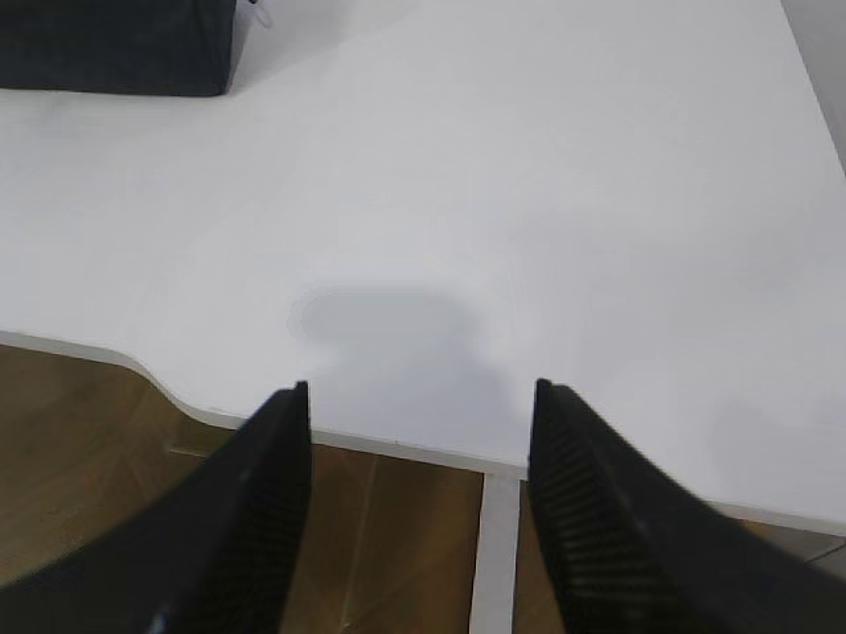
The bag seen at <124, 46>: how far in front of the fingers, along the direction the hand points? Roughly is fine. 37 centimeters
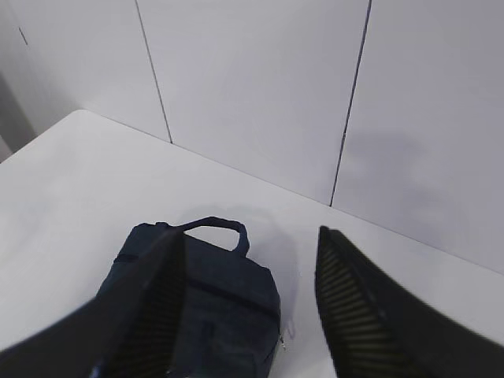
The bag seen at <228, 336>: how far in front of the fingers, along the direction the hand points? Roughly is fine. 24 centimeters
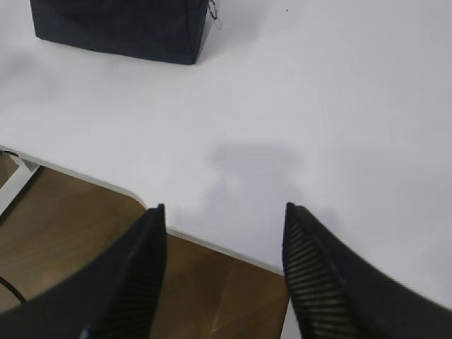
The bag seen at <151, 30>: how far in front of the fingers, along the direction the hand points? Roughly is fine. 39 centimeters
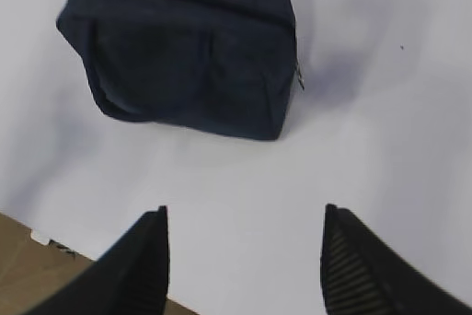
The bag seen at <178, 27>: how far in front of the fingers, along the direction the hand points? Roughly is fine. 31 centimeters
